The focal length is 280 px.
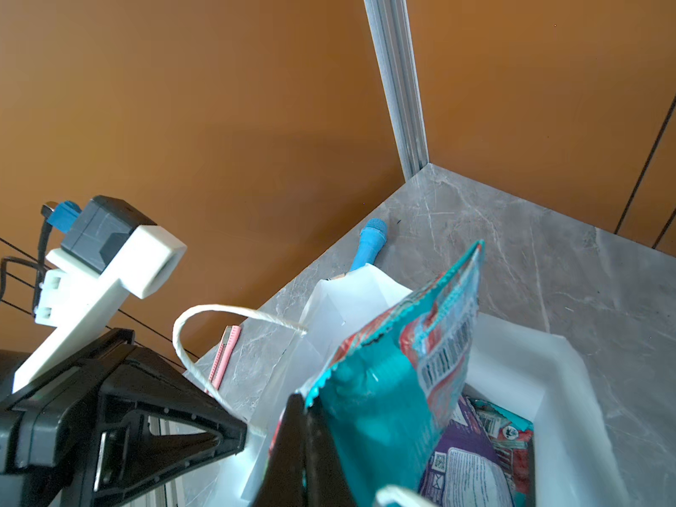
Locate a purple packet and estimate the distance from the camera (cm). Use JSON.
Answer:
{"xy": [465, 461], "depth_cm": 24.5}

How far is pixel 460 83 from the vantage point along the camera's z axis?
0.47 meters

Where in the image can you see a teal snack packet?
[390, 395]

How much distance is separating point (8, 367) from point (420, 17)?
58.5 centimetres

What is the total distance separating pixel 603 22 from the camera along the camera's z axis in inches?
12.11

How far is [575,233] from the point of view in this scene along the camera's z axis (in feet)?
1.51

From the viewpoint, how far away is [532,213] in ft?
1.65

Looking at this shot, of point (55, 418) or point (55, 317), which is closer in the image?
point (55, 418)

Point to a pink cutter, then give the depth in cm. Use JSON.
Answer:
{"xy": [225, 355], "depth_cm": 52.4}

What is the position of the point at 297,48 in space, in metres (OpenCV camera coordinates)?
(-0.064, -0.295, 0.425)

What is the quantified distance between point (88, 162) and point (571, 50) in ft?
1.96

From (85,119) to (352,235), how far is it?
0.47m

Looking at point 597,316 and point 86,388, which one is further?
point 597,316

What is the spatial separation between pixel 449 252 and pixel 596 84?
25.6 cm

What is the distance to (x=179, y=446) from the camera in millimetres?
160

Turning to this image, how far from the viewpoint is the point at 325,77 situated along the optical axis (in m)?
0.47

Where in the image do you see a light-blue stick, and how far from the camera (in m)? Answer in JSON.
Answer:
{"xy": [368, 243], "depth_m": 0.531}

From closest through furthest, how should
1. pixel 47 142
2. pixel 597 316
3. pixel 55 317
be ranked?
1. pixel 55 317
2. pixel 47 142
3. pixel 597 316

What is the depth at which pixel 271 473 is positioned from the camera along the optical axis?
6.3 cm

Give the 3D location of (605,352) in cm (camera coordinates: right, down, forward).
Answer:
(29.9, 10.4, 36.7)

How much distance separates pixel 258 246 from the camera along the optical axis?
0.56 meters
